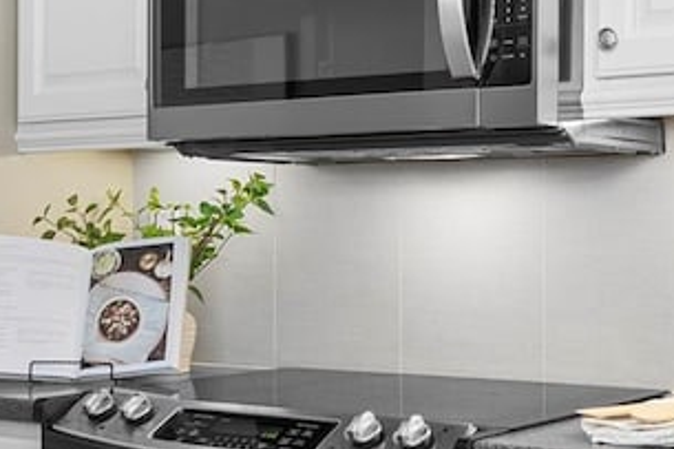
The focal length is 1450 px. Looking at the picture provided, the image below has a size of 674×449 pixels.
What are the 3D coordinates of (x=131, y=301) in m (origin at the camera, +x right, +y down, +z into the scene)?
(-0.36, 0.14, 2.58)

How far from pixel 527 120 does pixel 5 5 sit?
1.16m

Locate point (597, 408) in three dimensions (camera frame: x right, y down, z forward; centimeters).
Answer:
(37, 26, 203)

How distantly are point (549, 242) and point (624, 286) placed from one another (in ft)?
0.51

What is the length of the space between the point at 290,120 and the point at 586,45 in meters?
0.47

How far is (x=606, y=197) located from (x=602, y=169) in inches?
1.9

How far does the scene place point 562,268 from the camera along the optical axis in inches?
92.8

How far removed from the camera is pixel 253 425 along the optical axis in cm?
201

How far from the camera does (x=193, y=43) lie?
2323mm

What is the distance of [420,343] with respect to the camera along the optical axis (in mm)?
2516

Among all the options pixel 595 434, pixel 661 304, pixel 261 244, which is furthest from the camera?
pixel 261 244

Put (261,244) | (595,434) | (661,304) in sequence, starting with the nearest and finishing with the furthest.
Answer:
(595,434)
(661,304)
(261,244)

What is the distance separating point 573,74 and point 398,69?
0.82 feet

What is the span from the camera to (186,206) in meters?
2.72

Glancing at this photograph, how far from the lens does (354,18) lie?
2.14m

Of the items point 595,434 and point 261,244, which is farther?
point 261,244

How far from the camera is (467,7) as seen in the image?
199 centimetres

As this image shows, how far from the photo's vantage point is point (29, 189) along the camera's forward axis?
2755mm

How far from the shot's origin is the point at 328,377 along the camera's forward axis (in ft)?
8.14

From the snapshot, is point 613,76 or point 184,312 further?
point 184,312

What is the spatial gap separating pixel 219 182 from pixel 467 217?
0.54 metres

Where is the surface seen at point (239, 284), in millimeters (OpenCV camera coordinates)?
(-183, 113, 2751)

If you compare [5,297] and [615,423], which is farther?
[5,297]
